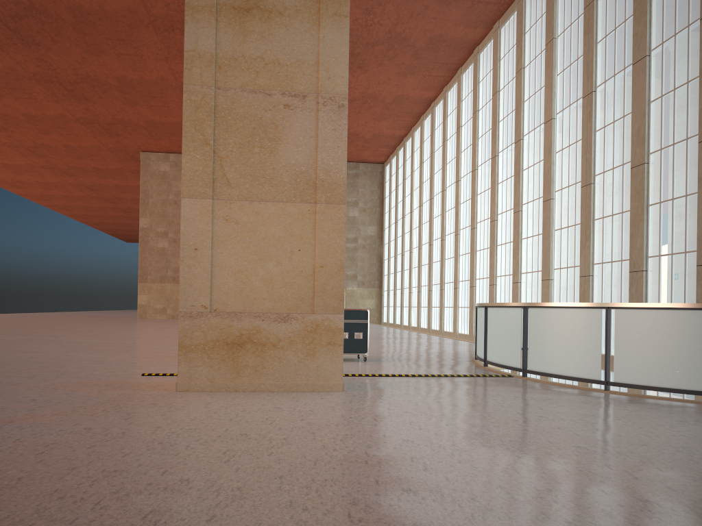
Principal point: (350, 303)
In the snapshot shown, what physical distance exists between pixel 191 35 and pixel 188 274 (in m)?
4.36

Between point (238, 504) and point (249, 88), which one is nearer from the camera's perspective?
point (238, 504)

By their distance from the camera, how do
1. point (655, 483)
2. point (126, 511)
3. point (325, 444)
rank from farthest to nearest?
point (325, 444) → point (655, 483) → point (126, 511)

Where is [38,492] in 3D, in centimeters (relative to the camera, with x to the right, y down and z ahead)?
(-260, 158, 505)

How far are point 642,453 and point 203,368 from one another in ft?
24.1

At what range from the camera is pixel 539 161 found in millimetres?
27813

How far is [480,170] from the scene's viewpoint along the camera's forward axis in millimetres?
35807

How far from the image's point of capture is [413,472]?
5.85 meters

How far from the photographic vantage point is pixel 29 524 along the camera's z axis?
4.32 m

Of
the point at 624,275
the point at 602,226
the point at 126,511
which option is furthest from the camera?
the point at 602,226

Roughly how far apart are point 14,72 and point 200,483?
4598 cm

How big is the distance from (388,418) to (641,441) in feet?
10.7

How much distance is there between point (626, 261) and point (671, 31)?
7314 millimetres

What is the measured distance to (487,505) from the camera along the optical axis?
16.1ft

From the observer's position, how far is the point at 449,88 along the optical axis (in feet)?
138

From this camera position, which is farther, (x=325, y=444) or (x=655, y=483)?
(x=325, y=444)

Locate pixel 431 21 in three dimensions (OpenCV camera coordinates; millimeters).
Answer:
(4413, -15420, 33239)

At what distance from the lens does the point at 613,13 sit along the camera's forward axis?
21990 millimetres

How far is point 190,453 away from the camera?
21.2ft

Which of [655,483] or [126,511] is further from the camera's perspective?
[655,483]

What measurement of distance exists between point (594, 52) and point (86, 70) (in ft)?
109

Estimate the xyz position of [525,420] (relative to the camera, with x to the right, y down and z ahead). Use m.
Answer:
(2.52, 1.70, 8.77)

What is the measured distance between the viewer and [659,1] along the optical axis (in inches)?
761
